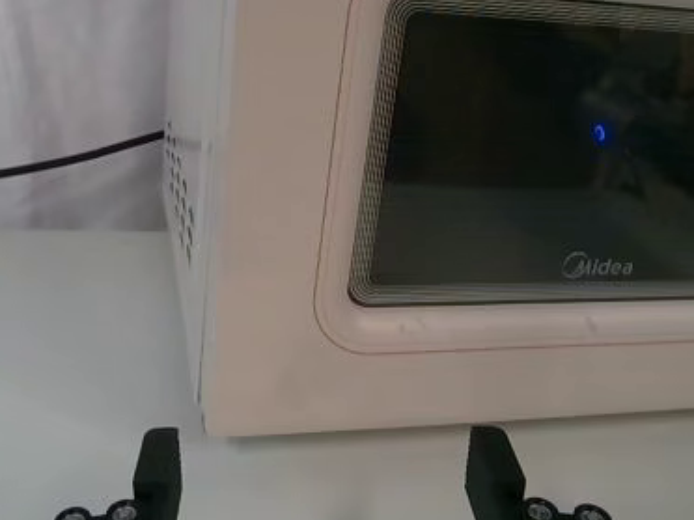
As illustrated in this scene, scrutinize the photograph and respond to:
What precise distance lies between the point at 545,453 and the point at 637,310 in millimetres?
76

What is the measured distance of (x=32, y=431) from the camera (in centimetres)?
31.8

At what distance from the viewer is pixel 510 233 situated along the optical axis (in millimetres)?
307

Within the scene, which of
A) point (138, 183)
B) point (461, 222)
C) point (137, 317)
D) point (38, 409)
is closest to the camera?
point (461, 222)

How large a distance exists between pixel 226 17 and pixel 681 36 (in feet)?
0.571

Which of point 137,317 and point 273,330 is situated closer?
point 273,330

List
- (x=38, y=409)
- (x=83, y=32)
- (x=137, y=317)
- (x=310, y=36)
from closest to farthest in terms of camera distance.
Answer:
(x=310, y=36) → (x=38, y=409) → (x=137, y=317) → (x=83, y=32)

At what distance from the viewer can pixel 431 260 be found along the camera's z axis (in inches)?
11.85

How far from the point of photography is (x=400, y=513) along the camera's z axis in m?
0.303

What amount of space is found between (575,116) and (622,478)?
159 millimetres

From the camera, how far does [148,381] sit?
1.185 feet

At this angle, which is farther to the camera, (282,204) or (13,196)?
(13,196)

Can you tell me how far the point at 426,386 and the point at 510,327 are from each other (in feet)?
0.142

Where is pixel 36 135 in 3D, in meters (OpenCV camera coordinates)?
(-0.237, -0.095, 0.541)

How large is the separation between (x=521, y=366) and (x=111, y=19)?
1.266 feet

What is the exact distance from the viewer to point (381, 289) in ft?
0.983

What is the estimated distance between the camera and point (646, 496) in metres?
0.331

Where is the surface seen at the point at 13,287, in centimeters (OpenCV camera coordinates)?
(-19.7, 1.7, 42.5)

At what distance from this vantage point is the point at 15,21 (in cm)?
50.4

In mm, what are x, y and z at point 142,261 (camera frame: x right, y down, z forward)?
(-133, 1, 475)

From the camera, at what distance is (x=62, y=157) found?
0.554 metres

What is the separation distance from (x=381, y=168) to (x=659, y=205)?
0.426ft

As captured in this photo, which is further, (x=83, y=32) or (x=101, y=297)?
(x=83, y=32)
